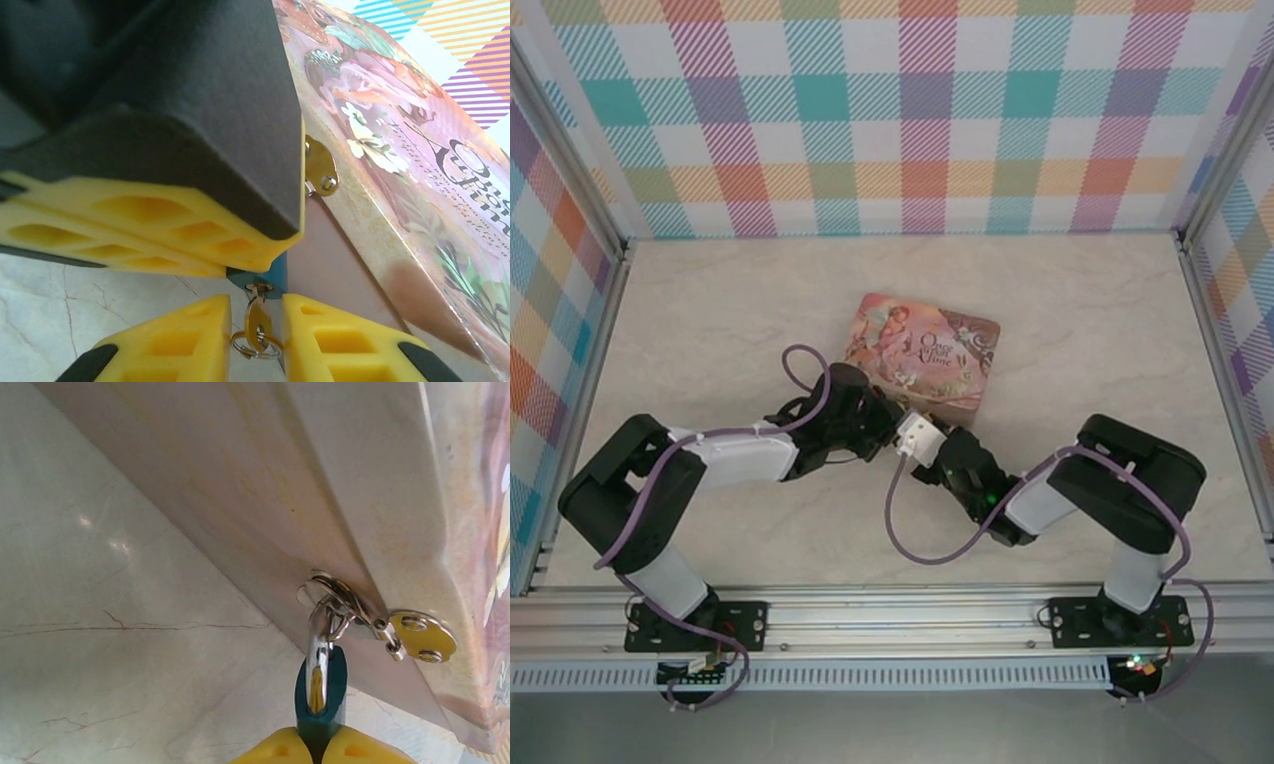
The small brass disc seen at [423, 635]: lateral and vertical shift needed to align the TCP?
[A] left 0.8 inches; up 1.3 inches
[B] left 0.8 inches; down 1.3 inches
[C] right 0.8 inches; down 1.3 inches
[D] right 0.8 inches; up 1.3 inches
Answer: [D] right 0.8 inches; up 1.3 inches
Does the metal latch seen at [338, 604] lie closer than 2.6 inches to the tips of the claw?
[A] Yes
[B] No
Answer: [A] Yes
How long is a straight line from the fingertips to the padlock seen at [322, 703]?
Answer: 0.7 inches
